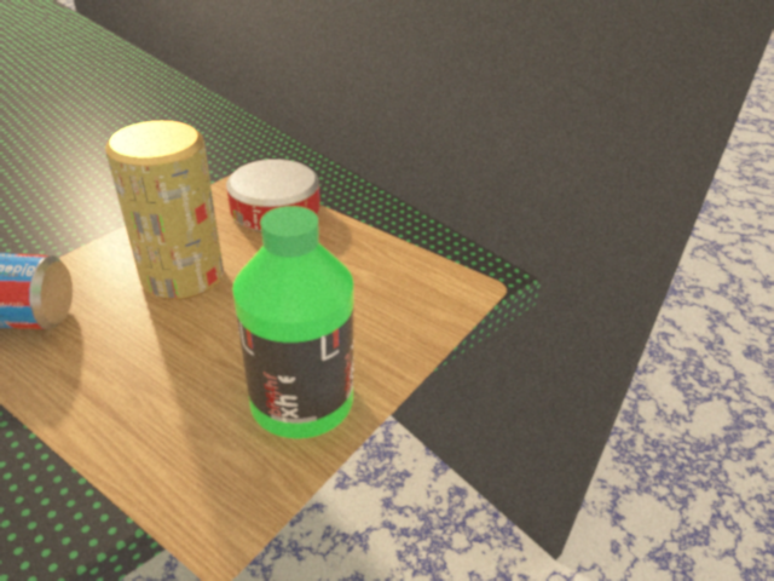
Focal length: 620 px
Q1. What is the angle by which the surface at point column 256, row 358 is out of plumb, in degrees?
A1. 0

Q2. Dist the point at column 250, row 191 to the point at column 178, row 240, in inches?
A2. 4.7

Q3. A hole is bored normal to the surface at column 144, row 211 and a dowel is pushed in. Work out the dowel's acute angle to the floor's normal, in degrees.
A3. 90

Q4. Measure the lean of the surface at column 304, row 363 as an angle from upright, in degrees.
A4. 0

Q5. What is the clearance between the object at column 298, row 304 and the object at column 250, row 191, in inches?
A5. 6.5

